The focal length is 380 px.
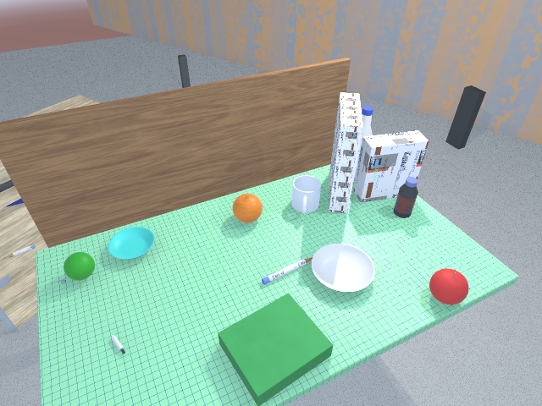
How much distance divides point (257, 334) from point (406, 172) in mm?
642

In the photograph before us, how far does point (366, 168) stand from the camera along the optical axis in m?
1.060

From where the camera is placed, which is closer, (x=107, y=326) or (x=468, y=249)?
(x=107, y=326)

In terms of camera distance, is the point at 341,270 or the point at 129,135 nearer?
the point at 341,270

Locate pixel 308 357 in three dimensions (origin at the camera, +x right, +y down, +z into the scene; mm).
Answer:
(71, 292, 717)

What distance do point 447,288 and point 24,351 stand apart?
1.562 metres

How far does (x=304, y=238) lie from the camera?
1.019 m

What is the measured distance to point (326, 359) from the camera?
75.9 centimetres

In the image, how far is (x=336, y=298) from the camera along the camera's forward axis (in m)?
0.872

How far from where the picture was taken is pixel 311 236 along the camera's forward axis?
102.4 centimetres

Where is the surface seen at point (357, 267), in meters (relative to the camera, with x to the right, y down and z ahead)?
(0.214, 0.160, 0.935)

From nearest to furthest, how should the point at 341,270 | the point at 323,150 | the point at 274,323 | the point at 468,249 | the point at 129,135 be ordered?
1. the point at 274,323
2. the point at 341,270
3. the point at 468,249
4. the point at 129,135
5. the point at 323,150

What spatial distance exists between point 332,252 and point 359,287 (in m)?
0.120

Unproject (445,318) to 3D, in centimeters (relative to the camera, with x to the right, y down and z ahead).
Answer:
(39.0, 25.9, 85.1)

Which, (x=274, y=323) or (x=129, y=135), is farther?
(x=129, y=135)

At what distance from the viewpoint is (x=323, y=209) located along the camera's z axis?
3.638ft

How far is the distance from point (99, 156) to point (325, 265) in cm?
70.1

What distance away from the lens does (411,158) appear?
3.490ft

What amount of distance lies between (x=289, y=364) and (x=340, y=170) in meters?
0.509

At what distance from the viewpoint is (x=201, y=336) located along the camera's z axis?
2.615ft

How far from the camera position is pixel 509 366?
57.31 inches

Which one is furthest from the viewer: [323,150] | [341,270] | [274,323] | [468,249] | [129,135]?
[323,150]

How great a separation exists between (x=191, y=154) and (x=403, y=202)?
661mm
